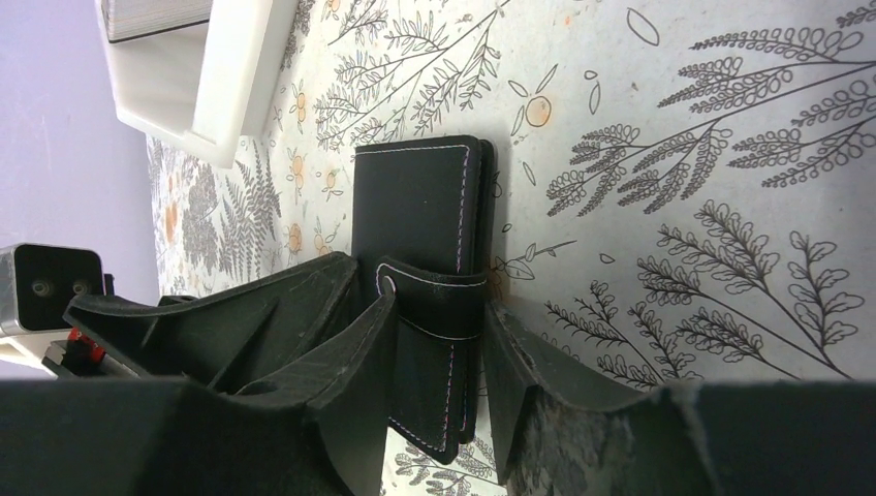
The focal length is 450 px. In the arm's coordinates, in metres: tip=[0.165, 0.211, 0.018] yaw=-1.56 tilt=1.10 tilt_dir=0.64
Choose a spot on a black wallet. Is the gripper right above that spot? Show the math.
Black wallet: at (420, 185)
Spot straight below the gripper: (439, 307)
Gap right in the picture: about -0.016 m
Gap up in the picture: about 0.042 m
Picture right, in the arm's axes = (cos(yaw), sin(yaw)) = (cos(-1.56), sin(-1.56)) = (0.011, -1.000)
Picture up, in the arm's axes = (-sin(yaw), cos(yaw)) = (1.000, 0.011)
Move = gap right * picture right + gap up * picture up = -0.016 * (0.011, -1.000) + 0.042 * (1.000, 0.011) = (0.042, 0.016) m
Target = tip + move = (0.165, 0.211) + (0.042, 0.016) = (0.207, 0.227) m
Distance to move = sqrt(0.042^2 + 0.016^2) = 0.045 m
Lined up (within 0.02 m)? 0.045 >= 0.02, so no
